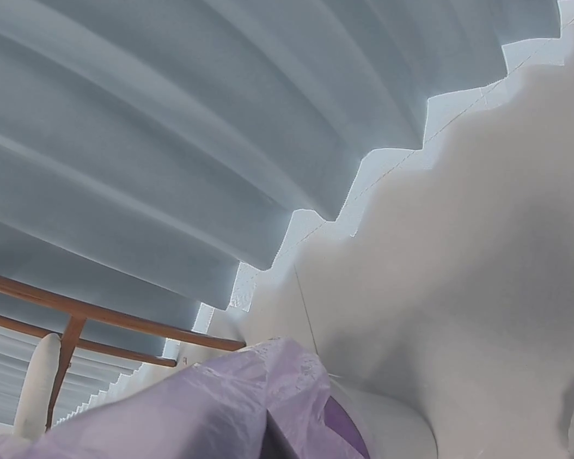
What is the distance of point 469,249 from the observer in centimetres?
40.2

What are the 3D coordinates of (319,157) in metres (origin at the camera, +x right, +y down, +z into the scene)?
(0.062, -0.134, 0.528)

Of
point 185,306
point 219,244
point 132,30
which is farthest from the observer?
point 185,306

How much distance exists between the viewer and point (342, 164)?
0.574 meters

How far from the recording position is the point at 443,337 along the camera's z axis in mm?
373

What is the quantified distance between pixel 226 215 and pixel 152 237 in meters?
0.182

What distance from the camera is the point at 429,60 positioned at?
1.531 feet

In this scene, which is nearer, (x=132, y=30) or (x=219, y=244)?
(x=132, y=30)

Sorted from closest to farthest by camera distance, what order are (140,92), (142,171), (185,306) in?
(140,92), (142,171), (185,306)

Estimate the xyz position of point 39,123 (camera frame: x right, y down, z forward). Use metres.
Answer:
(-0.374, -0.181, 0.327)

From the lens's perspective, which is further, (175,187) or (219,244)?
(219,244)

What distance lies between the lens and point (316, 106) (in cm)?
50.2

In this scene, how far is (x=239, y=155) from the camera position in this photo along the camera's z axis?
1.535 feet

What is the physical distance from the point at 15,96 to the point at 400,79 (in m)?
0.620

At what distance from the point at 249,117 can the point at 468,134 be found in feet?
1.287

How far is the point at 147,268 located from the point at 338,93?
1.731 ft

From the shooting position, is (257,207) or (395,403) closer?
(395,403)

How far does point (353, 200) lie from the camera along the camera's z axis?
615mm

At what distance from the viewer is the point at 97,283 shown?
59.3cm

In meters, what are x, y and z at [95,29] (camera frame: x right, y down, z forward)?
(-0.216, -0.251, 0.255)

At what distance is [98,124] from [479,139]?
0.647 metres

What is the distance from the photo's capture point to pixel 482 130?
0.457 meters

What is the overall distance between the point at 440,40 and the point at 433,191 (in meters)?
0.262
